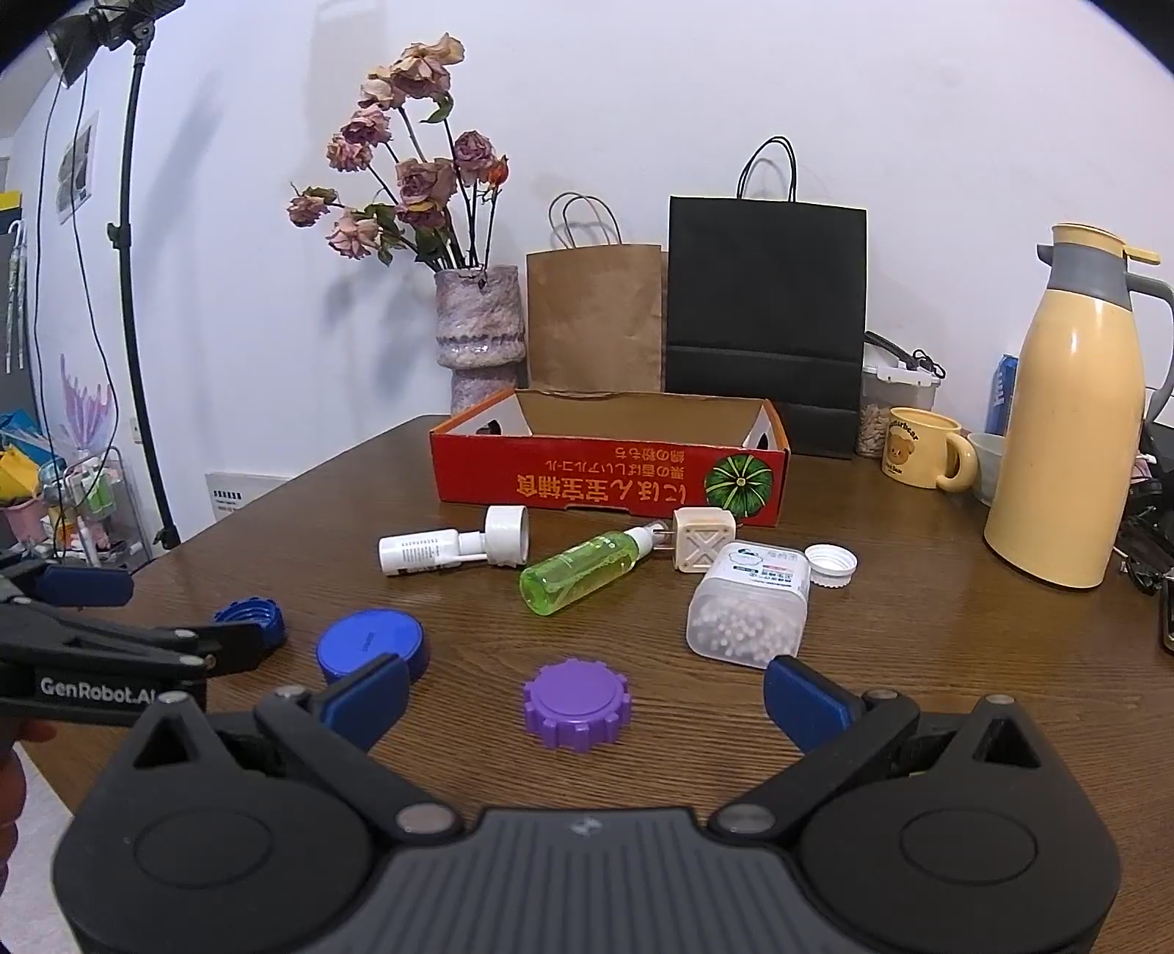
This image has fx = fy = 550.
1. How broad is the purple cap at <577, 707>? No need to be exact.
5 centimeters.
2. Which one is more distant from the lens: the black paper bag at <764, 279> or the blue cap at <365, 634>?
The black paper bag.
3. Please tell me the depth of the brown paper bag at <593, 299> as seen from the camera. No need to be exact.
72 centimeters.
